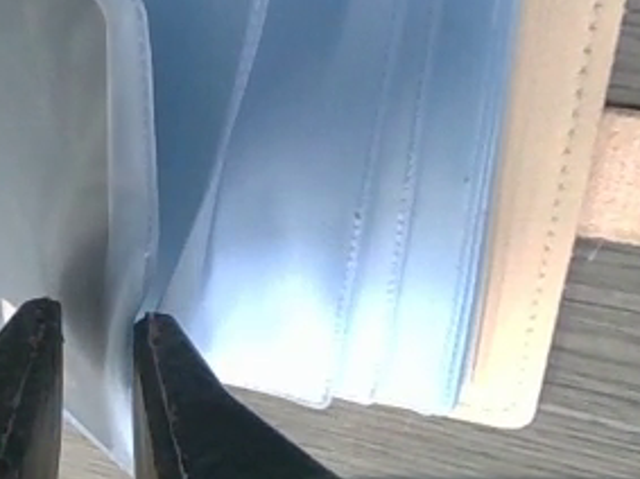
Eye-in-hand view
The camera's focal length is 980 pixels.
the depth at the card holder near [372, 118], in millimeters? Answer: 147 millimeters
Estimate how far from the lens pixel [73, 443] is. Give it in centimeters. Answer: 22.1 centimeters
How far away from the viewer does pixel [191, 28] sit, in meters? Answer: 0.143 meters
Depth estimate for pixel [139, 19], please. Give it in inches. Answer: 4.9 inches
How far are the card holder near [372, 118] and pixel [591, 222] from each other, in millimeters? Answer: 35 millimeters
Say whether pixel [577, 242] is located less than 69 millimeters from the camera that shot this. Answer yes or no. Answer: no
